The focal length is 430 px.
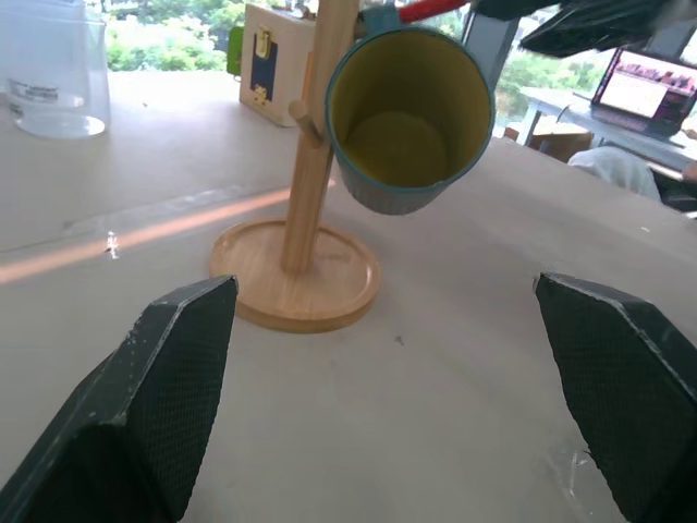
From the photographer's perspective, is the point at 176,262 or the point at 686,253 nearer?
the point at 176,262

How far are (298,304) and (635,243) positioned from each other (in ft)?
1.352

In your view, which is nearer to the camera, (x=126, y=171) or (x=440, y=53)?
(x=440, y=53)

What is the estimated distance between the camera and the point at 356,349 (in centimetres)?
25.9

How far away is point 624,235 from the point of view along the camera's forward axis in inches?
19.19

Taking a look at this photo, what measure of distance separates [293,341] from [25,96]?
349 millimetres

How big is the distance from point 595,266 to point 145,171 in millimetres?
432

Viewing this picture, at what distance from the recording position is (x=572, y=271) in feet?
1.276

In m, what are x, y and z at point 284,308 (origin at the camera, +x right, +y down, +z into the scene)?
(-0.038, 0.027, 0.261)

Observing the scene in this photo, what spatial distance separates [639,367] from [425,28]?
0.579ft

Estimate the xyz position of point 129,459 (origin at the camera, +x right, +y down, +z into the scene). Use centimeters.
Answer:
(-3.0, 2.7, 5.8)

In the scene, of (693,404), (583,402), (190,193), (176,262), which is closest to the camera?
(693,404)

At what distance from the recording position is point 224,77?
722 mm

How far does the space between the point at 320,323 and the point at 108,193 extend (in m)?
0.219

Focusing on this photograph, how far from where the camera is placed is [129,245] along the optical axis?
29.6cm

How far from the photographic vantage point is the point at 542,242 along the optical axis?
428 millimetres

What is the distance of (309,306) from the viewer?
26.8cm

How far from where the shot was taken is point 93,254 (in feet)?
0.917

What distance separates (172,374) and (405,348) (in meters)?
0.212

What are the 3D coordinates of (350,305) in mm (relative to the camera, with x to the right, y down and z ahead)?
(2, 26, 278)

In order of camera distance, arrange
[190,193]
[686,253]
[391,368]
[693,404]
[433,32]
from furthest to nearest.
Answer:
[686,253]
[190,193]
[391,368]
[433,32]
[693,404]

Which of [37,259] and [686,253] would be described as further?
[686,253]

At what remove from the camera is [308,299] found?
0.274 m
